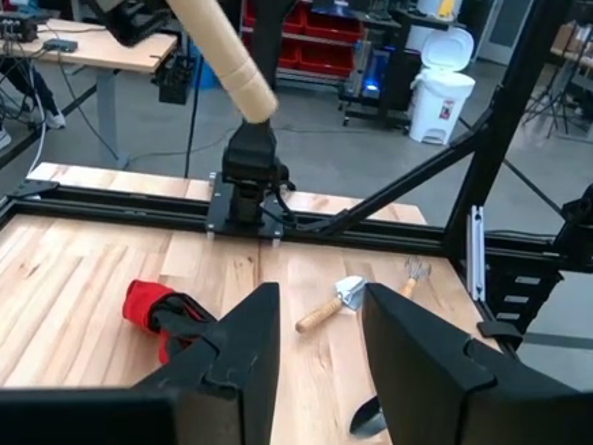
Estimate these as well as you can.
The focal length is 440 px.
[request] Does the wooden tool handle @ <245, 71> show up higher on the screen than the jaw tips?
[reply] Yes.
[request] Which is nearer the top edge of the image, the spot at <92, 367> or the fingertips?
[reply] The fingertips are closer to the top edge than the spot at <92, 367>.
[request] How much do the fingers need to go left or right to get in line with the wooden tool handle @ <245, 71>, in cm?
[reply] Maybe 2.7 cm left.
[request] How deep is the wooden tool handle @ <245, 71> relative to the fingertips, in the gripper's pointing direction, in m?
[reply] 0.109 m along the approach axis.
